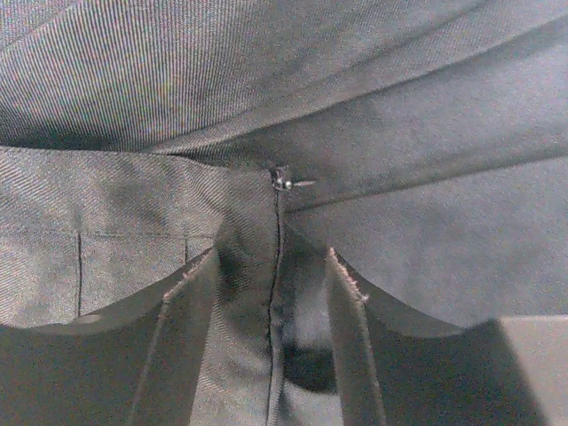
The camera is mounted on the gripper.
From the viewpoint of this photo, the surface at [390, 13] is 13.2 centimetres away.
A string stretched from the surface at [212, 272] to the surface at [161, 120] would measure 6.3 centimetres.
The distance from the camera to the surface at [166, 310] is 8.5 centimetres.
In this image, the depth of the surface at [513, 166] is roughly 14.1 centimetres.
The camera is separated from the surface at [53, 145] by 13.9 centimetres.
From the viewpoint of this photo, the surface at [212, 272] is 13.2 centimetres away.
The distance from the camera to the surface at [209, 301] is 12.6 centimetres.
